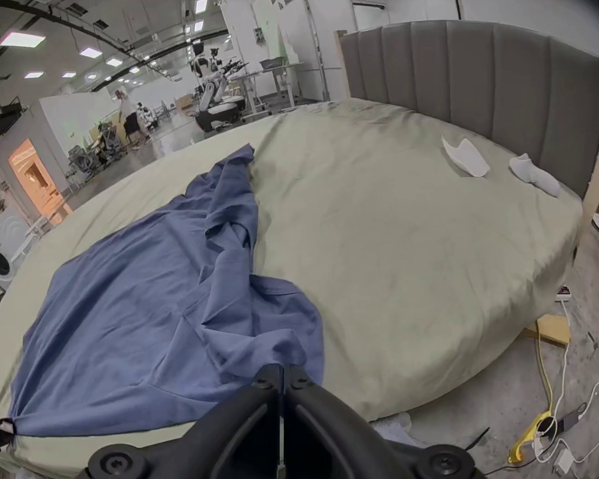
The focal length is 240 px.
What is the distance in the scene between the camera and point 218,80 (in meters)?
3.230

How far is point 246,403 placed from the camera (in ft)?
0.224

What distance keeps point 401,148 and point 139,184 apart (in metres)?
0.839

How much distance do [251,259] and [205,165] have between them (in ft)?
1.590

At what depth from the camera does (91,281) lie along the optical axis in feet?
1.058

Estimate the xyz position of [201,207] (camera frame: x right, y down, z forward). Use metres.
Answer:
(-0.180, -0.062, 0.415)

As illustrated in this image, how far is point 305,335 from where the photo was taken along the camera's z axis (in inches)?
7.99

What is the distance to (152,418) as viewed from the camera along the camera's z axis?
0.152 metres

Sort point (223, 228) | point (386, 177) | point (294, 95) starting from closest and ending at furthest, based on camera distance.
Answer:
point (223, 228) → point (386, 177) → point (294, 95)

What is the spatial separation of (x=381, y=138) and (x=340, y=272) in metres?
0.452

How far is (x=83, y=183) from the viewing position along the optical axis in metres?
4.348

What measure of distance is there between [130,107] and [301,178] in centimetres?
781.8

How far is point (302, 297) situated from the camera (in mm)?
228

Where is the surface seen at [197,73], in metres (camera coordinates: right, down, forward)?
(-1.541, -2.732, 2.990)

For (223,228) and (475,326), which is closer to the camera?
(475,326)

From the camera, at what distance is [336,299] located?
233 mm

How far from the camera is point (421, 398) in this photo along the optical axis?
16.2 centimetres

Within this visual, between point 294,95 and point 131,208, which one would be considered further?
point 294,95

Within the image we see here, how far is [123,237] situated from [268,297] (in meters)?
0.402

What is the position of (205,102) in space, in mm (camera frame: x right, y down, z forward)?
(-1496, -2327, 3348)

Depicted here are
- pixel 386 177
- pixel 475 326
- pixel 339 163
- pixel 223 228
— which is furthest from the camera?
pixel 339 163

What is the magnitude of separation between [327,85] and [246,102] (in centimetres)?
162.3
